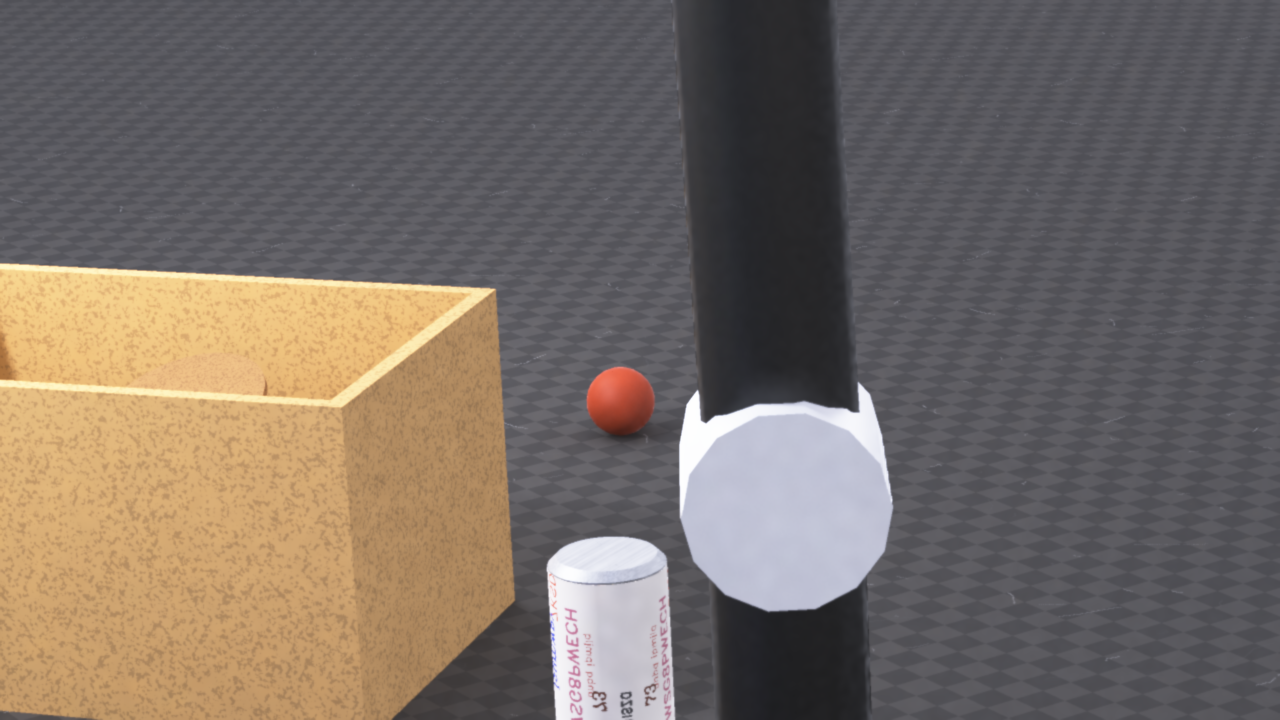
Prompt: Compare the depth of pixel (332, 181) and the ball at (620, 401); which is closer to the camera?
Response: The ball at (620, 401)

Prompt: Has pixel (164, 46) got more than 18 feet of space between it and the camera?
Response: No

Prompt: Please report the distance between the lens and pixel (809, 671). (in feet)
Response: 5.7 feet

Prompt: How much further from the camera does pixel (997, 294) appear to be than pixel (386, 534) (feet)?
Response: 2.2 feet

